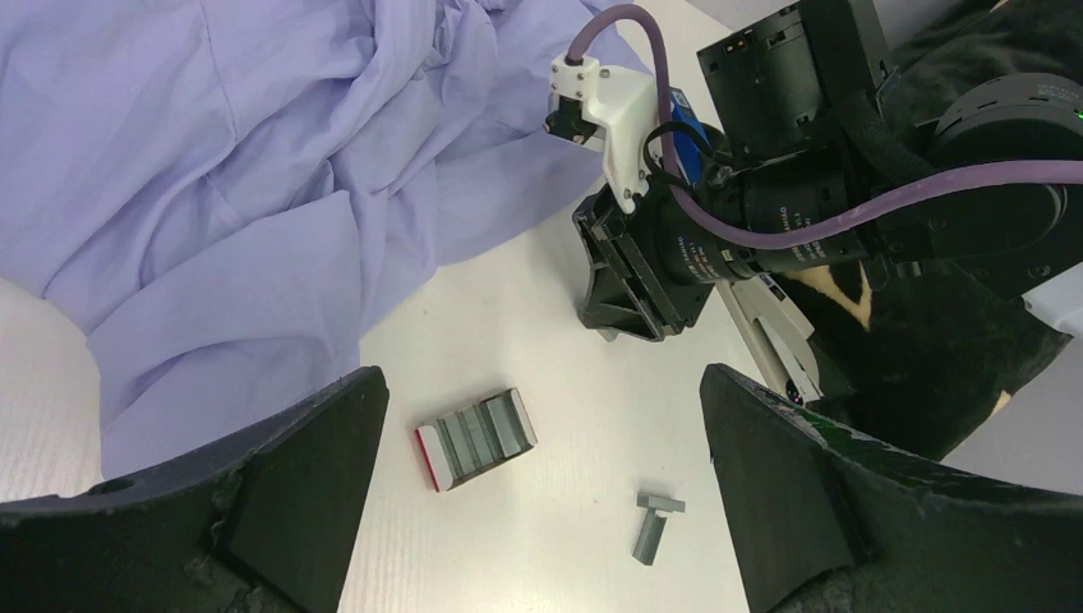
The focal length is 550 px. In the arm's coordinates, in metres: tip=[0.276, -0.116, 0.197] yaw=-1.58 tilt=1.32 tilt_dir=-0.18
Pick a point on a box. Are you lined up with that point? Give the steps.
Box: pixel (432, 462)
Going straight down, the gripper lands at: (353, 455)
Gap right in the image ≈ 0.041 m
Gap up in the image ≈ -0.003 m
Image right, in the arm's axes = (cos(yaw), sin(yaw)) = (cos(-1.58), sin(-1.58)) = (-0.009, -1.000)
Image up, in the arm's axes = (-sin(yaw), cos(yaw)) = (1.000, -0.009)
Move = gap right × image right + gap up × image up = 0.041 × (-0.009, -1.000) + (-0.003) × (1.000, -0.009) = (-0.003, -0.041) m
Target = tip + move = (0.276, -0.116) + (-0.003, -0.041) = (0.273, -0.157) m
Distance to move = √((-0.003)² + (-0.041)²) = 0.041 m
Lined up (within 0.02 m)? 0.041 ≥ 0.02, so no
